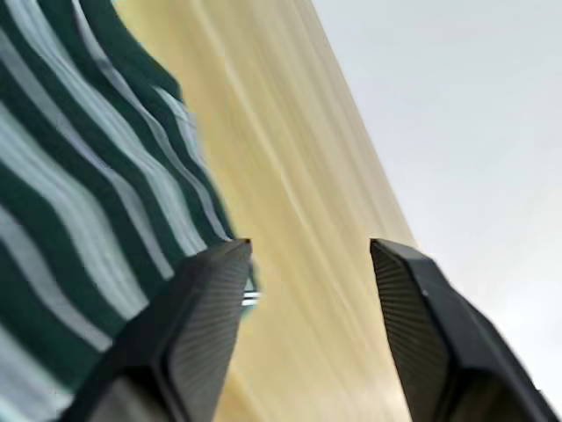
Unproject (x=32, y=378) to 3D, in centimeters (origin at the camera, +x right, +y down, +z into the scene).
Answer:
(-8.1, 4.9, 8.4)

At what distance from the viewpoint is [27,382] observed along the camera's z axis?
83 mm

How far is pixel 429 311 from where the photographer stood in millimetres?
60

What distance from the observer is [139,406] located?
0.167 feet

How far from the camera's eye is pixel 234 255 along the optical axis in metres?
0.083

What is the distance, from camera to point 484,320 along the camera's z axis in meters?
0.060

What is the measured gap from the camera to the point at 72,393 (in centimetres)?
9.0

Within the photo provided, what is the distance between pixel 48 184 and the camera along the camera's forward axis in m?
0.102

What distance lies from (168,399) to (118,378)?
1.1 centimetres

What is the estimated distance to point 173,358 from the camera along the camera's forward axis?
52mm

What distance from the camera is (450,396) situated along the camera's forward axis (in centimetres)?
5.5

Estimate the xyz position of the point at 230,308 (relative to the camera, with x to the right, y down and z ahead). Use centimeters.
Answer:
(-1.6, 2.5, 8.1)

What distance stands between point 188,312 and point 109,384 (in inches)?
0.71

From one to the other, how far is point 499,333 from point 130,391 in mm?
76

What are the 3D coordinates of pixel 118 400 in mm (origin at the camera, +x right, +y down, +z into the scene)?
(-29, 31, 47)
